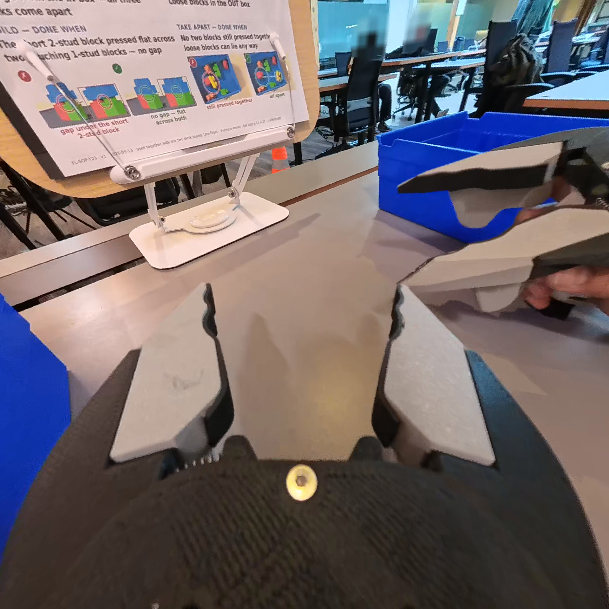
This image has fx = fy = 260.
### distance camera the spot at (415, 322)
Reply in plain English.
The spot at (415, 322) has a depth from the camera of 0.099 meters.

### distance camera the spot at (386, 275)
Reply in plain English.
The spot at (386, 275) has a depth from the camera of 0.292 meters.

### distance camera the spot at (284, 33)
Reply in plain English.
The spot at (284, 33) has a depth from the camera of 0.291 meters.

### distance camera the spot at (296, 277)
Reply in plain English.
The spot at (296, 277) has a depth from the camera of 0.302 meters.

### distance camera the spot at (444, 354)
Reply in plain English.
The spot at (444, 354) has a depth from the camera of 0.084 meters.

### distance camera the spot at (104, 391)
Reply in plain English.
The spot at (104, 391) has a depth from the camera of 0.072 meters.

